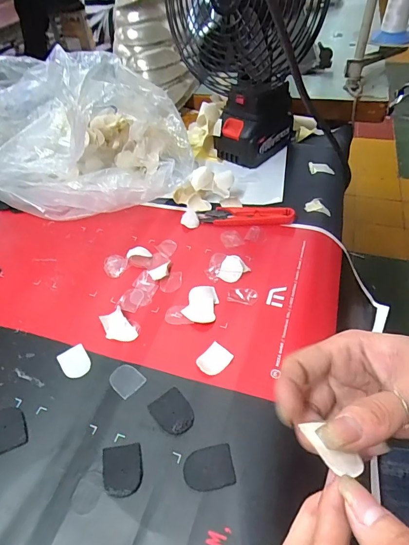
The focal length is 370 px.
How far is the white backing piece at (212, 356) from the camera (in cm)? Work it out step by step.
Edge pixels: (202, 372), (226, 348)
True span ~ 2.9 cm
Apparent span = sqrt((226 - 202)**2 + (372 - 348)**2) = 34 px
Distance = focal length * true span / apparent span = 370 * 2.9 / 34 = 31.6 cm
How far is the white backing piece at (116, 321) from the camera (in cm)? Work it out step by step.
Edge pixels: (116, 307), (135, 339)
True span ~ 3.6 cm
Apparent span = sqrt((135 - 116)**2 + (339 - 307)**2) = 37 px
Distance = focal length * true span / apparent span = 370 * 3.6 / 37 = 36.0 cm
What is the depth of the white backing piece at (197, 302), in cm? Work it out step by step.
Edge pixels: (200, 285), (200, 324)
True span ~ 3.8 cm
Apparent span = 324 - 285 = 39 px
Distance = focal length * true span / apparent span = 370 * 3.8 / 39 = 36.1 cm
